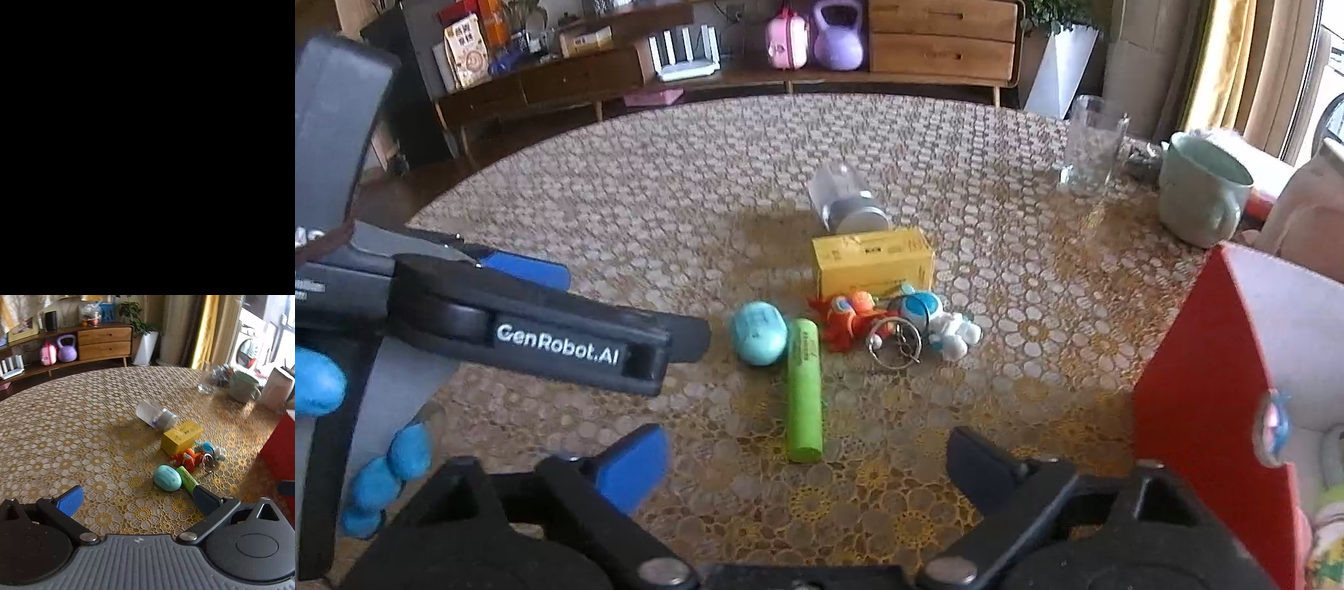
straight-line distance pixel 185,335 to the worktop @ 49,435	1731 mm
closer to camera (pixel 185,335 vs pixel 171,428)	Pixel 171,428
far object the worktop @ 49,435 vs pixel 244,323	Pixel 244,323
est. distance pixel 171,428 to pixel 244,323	1958 mm
